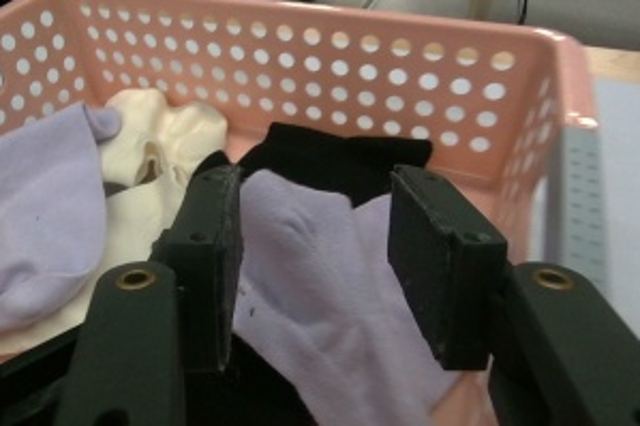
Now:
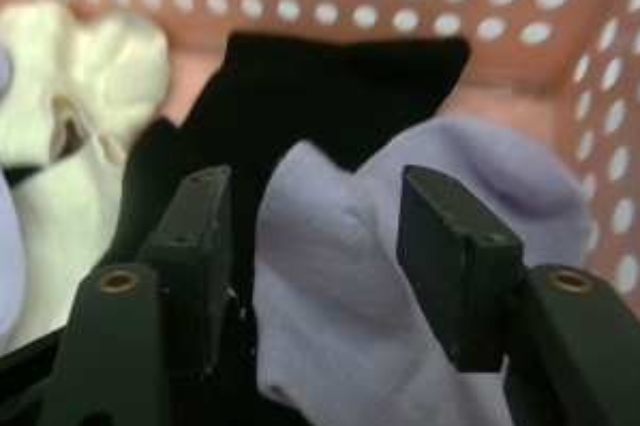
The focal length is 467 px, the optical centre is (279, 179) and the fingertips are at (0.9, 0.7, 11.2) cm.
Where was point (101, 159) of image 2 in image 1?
[173, 182]
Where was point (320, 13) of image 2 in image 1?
[334, 117]
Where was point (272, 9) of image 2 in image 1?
[303, 111]
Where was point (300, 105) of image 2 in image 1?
[313, 173]
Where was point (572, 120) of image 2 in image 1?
[505, 203]
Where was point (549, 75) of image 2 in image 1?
[492, 178]
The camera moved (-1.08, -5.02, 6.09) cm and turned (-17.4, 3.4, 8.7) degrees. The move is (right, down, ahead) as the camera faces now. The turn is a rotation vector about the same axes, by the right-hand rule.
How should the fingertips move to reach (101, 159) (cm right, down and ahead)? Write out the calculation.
Same point in image 1: (173, 182)
Lens distortion: small
Corrected for the turn = (173, 182) rotated by (17.4, -3.4, -8.7) degrees = (129, 55)
Parallax in y = 55 - 159 = -104 px
Pixels from centre = 55 - 179 = -124 px
Depth = (focal length · move down - pixels from centre · move ahead) / parallax = (467 · (-5.02) - (-124) · 6.09) / (-104) = (-2344.34 - (-755.16)) / (-104) = -1589.18 / (-104) = 15.3 cm
Right of the camera = (x - centre x) · depth / focal length = (101 - 279) · 15.3 / 467 = -5.8 cm
Down from the camera = (y - centre y) · depth / focal length = (159 - 179) · 15.3 / 467 = -0.7 cm
Offset = (right, down, depth) - fingertips = (-5.8, -0.7, 15.3) - (0.9, 0.7, 11.2) = (-6.7, -1.4, 4.1) cm
Would the fingertips close on that exact spot? no
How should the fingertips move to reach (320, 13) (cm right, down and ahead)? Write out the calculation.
Same point in image 1: (334, 117)
Lens distortion: small
Corrected for the turn = (334, 117) rotated by (17.4, -3.4, -8.7) degrees = (287, -44)
Parallax in y = -44 - 13 = -57 px
Pixels from centre = -44 - 179 = -223 px
Depth = (focal length · move down - pixels from centre · move ahead) / parallax = (467 · (-5.02) - (-223) · 6.09) / (-57) = (-2344.34 - (-1358.07)) / (-57) = -986.27 / (-57) = 17.3 cm
Right of the camera = (x - centre x) · depth / focal length = (320 - 279) · 17.3 / 467 = 1.5 cm
Down from the camera = (y - centre y) · depth / focal length = (13 - 179) · 17.3 / 467 = -6.1 cm
Offset = (right, down, depth) - fingertips = (1.5, -6.1, 17.3) - (0.9, 0.7, 11.2) = (0.6, -6.8, 6.1) cm
Would the fingertips close on that exact spot? no
